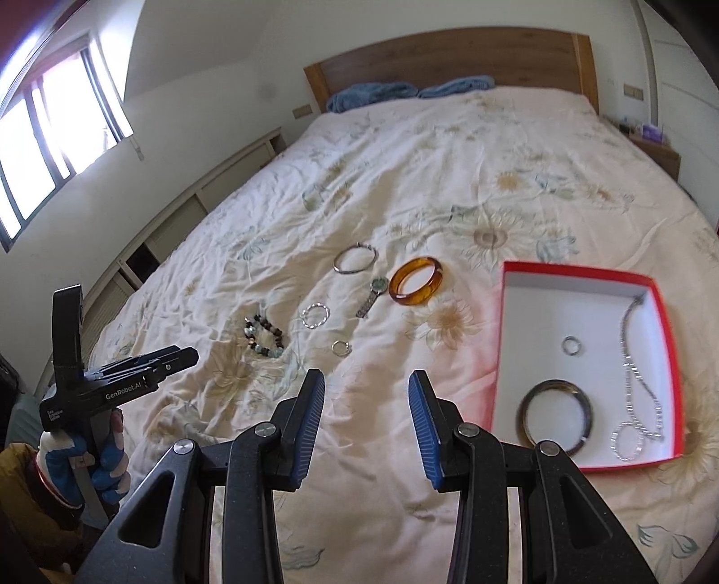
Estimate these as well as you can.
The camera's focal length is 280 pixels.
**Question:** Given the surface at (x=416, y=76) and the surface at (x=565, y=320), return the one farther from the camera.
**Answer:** My answer is the surface at (x=416, y=76).

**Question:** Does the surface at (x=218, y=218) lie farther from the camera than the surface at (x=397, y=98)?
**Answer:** no

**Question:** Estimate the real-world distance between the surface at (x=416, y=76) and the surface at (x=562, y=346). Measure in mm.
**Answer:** That's roughly 1720 mm.

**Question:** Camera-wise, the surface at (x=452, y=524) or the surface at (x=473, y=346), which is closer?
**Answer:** Closer: the surface at (x=452, y=524)

